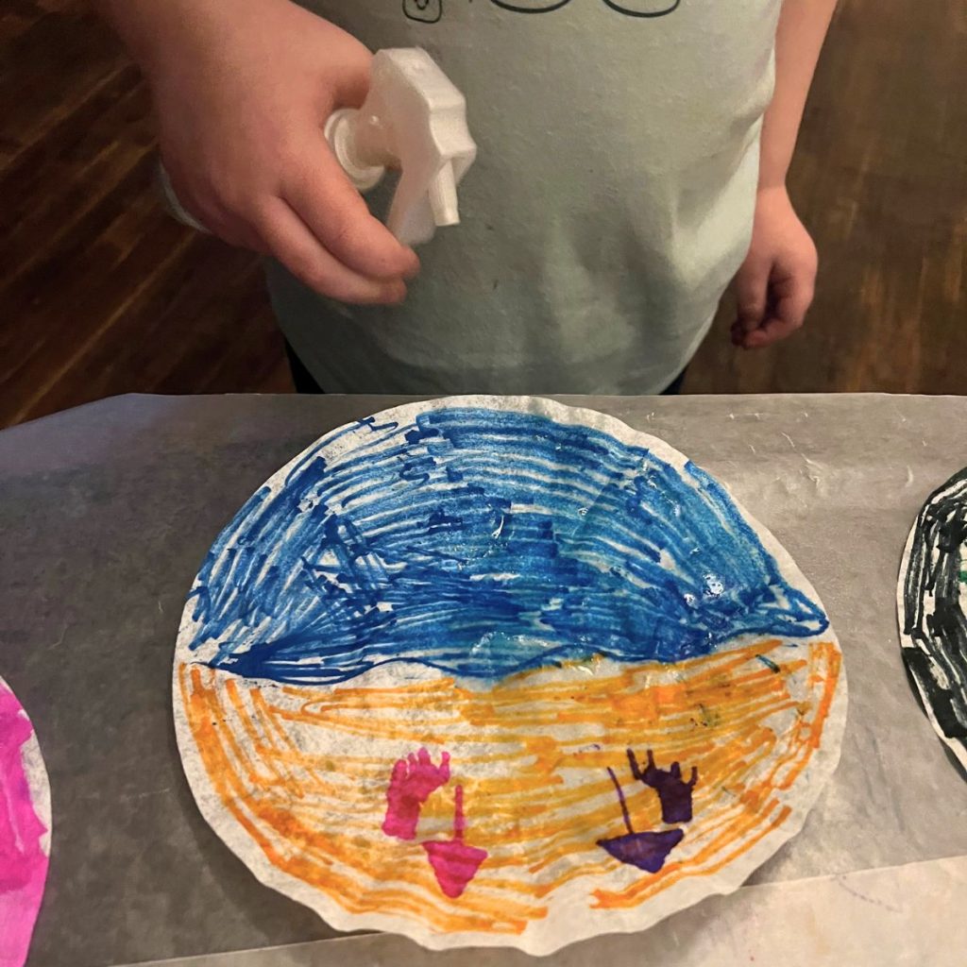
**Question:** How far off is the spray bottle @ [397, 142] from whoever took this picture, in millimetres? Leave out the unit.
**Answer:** 542

